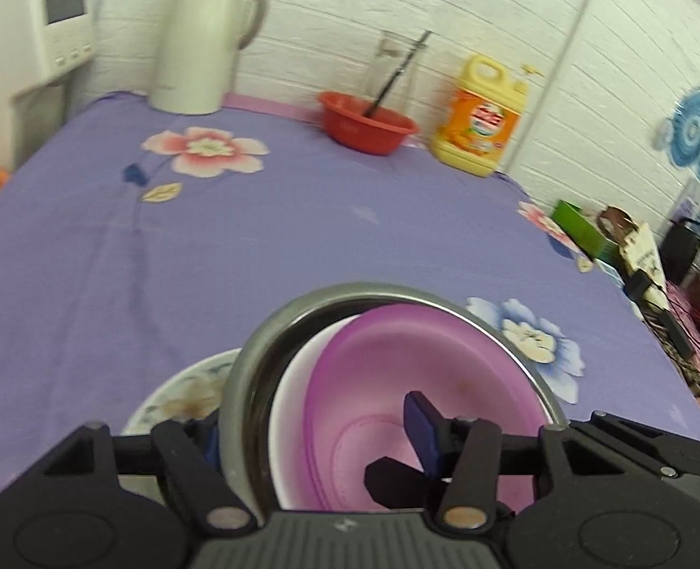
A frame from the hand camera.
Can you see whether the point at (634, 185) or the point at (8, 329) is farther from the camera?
point at (634, 185)
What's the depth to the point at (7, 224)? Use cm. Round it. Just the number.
25
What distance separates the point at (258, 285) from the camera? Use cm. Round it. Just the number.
30
